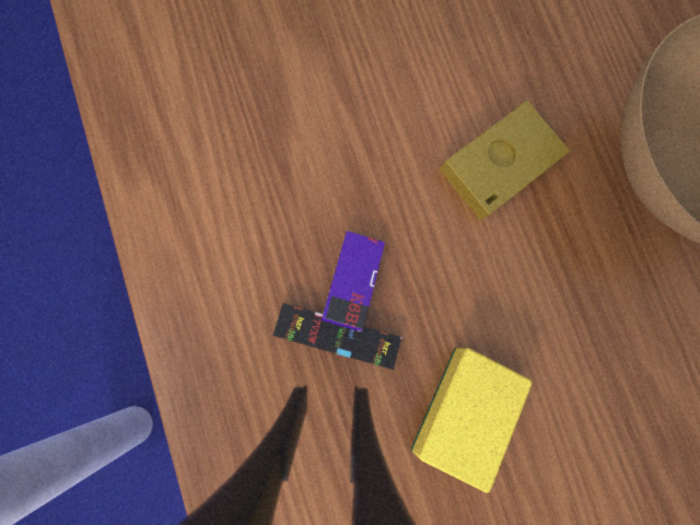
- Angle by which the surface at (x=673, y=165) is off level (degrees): 0
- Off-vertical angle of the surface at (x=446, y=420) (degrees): 90
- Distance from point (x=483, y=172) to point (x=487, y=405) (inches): 9.4
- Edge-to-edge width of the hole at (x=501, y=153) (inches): 1.3
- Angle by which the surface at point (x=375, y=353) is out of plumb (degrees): 90
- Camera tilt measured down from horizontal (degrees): 78
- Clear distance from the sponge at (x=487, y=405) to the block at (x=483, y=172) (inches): 5.6
